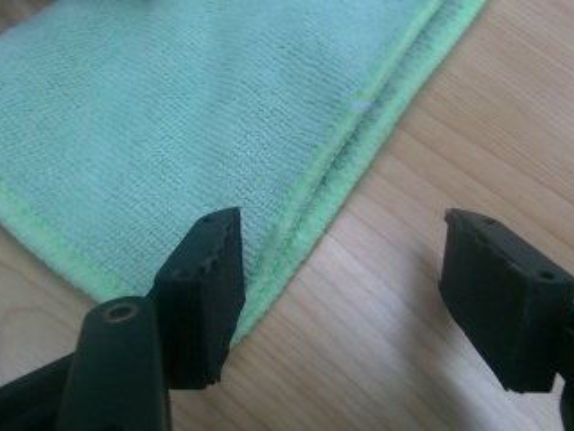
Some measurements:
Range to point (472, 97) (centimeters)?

13.3 centimetres, roughly.

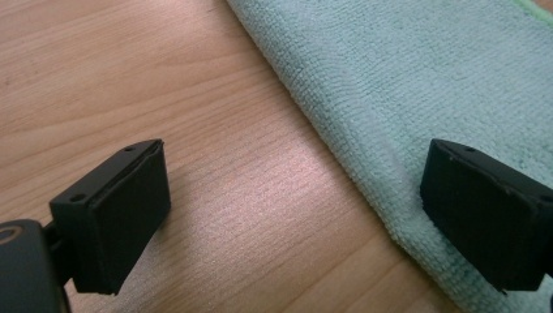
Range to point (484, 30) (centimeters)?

12.1 centimetres, roughly.

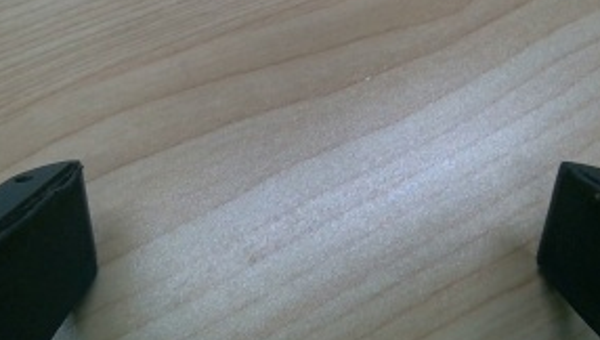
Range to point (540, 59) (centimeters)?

12.1 centimetres, roughly.

